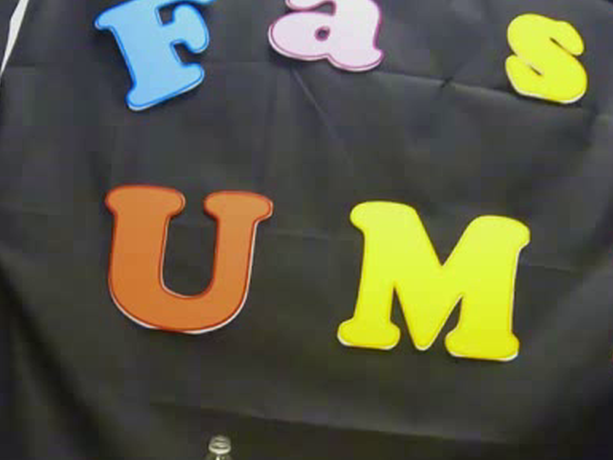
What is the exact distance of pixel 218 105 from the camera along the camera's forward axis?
0.933m

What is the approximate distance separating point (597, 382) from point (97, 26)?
4.176 ft

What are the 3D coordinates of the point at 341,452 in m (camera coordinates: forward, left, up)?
(0.844, -0.073, -0.456)

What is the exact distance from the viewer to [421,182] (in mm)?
914

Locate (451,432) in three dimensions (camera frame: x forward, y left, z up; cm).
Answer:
(83.9, -27.7, -40.6)

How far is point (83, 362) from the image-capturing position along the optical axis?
0.865 metres

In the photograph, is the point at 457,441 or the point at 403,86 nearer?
the point at 457,441

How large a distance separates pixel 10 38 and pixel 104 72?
255mm

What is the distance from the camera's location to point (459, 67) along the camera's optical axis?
91.4cm

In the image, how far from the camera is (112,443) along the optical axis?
33.29 inches

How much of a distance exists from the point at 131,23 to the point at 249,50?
26.1cm

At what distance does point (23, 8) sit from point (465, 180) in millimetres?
1016

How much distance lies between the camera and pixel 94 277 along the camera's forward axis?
893 millimetres

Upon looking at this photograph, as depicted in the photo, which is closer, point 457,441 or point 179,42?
point 457,441

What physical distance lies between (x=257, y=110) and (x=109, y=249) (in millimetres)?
404

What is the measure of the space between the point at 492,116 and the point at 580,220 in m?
0.269

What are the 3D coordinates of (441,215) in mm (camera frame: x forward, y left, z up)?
(908, -246, 36)

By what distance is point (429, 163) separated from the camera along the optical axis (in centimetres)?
91.4

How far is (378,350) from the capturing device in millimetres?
879

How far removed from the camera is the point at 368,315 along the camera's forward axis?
0.890 metres
